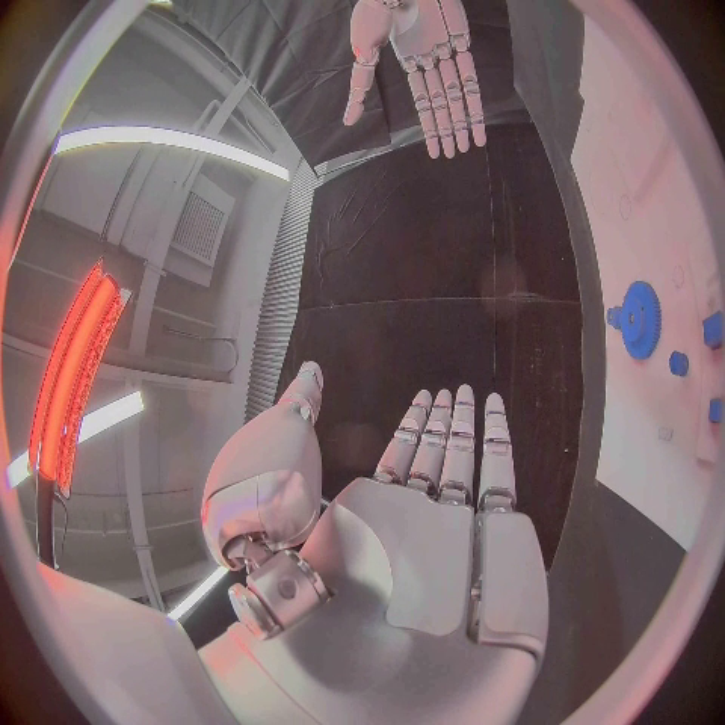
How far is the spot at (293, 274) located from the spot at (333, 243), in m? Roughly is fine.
0.29

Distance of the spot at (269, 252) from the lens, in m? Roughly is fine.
1.30

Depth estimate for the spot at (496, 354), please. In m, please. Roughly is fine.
0.61

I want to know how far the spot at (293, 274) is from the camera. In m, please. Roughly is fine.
1.12

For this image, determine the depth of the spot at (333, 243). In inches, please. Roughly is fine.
39

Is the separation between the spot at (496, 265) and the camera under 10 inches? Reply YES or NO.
NO

